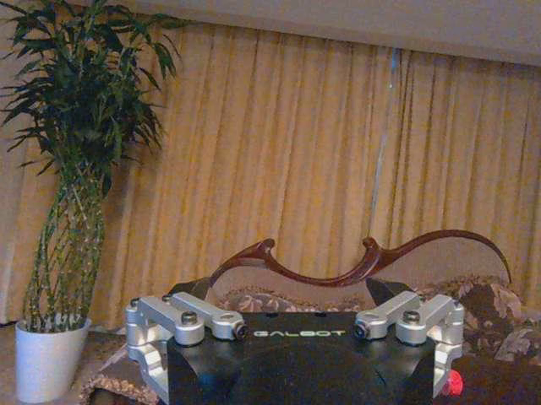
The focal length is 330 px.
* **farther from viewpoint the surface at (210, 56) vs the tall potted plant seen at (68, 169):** The surface at (210, 56)
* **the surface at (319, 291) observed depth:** 1.7 m
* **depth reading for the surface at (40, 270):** 1.6 m
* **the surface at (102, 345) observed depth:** 2.2 m
